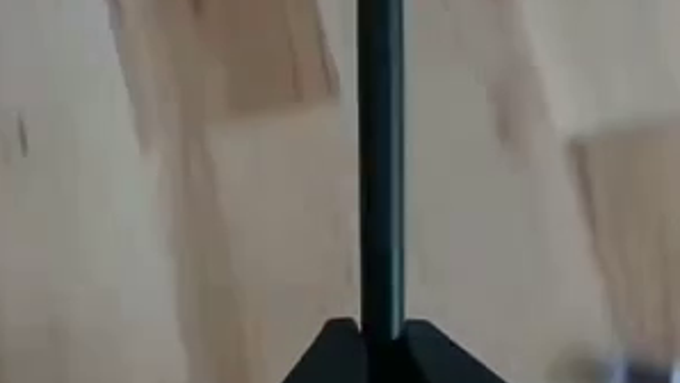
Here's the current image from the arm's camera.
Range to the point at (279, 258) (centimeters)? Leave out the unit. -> 15.0
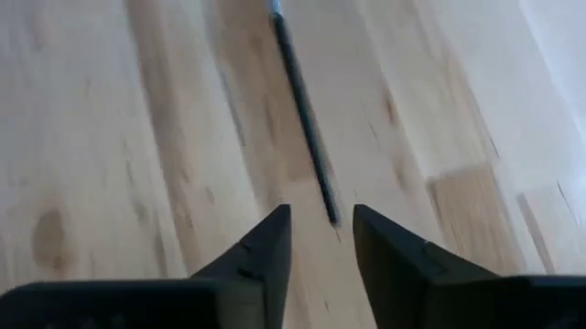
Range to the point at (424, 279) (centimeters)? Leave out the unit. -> 5.9
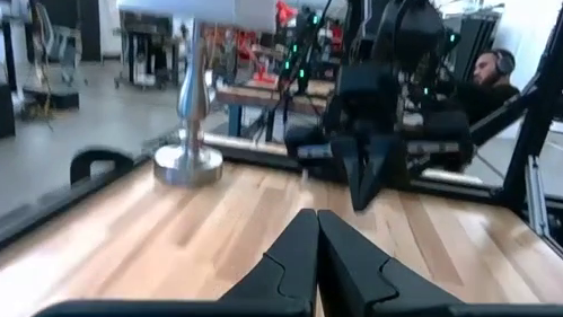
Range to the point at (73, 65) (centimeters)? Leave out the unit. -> 447.7
